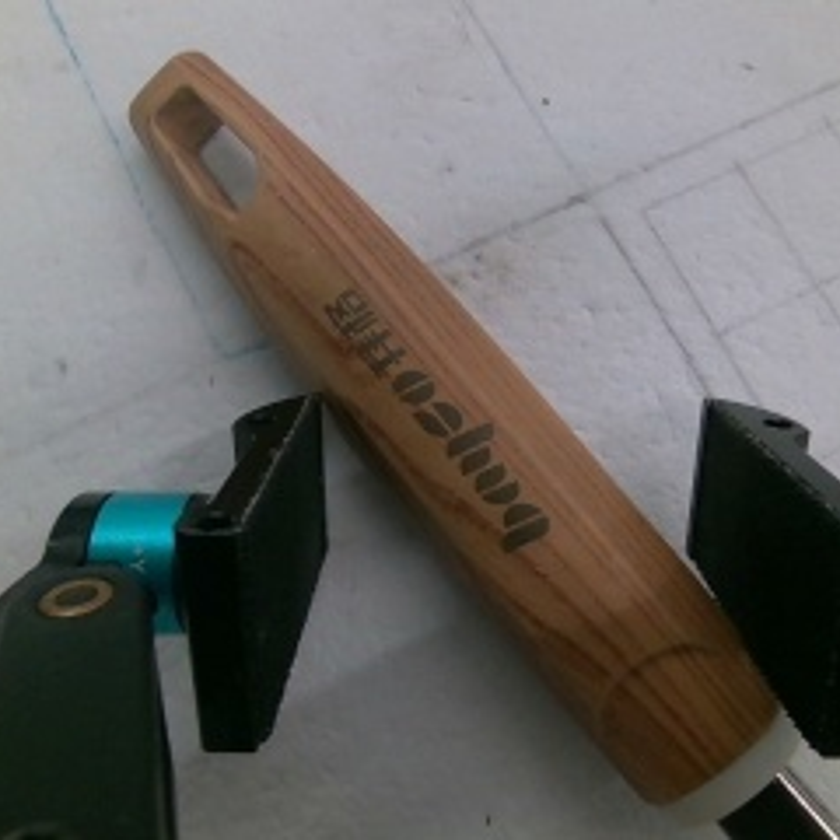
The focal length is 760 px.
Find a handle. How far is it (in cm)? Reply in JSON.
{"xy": [568, 561], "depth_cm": 8.9}
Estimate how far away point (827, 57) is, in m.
0.134
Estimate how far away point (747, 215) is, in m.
0.125
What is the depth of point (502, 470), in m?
0.091
